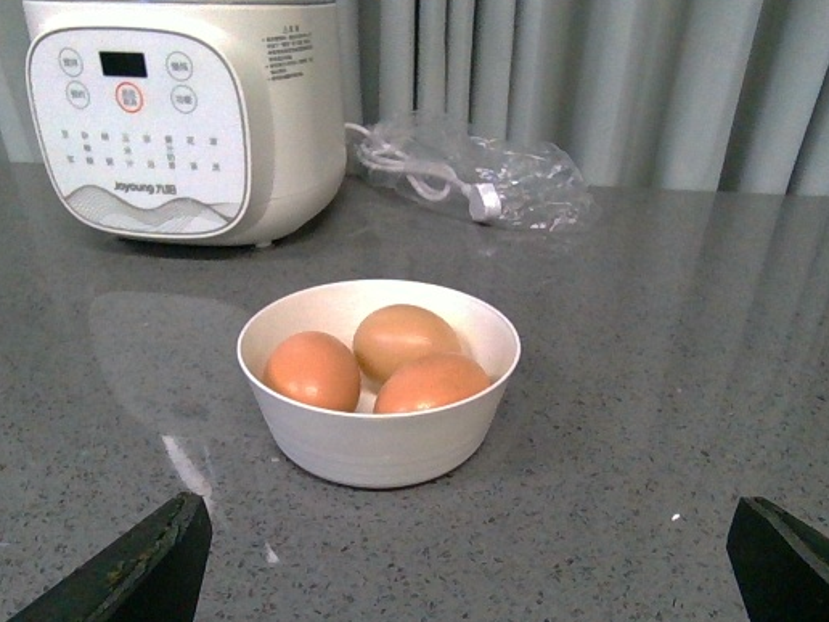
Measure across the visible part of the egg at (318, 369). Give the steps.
True span ≈ 4.0 cm
Endpoints: (269, 357), (361, 380)
Span in the image = sqrt((361 - 269)^2 + (380 - 357)^2) = 95 px
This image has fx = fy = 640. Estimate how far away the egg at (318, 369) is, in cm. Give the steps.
Distance = focal length * true span / span in the image = 640 * 4.0 / 95 = 26.9 cm
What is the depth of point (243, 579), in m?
0.220
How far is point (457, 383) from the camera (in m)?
0.252
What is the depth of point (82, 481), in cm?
26.2
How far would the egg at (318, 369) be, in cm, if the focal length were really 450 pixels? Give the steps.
Distance = focal length * true span / span in the image = 450 * 4.0 / 95 = 18.9 cm
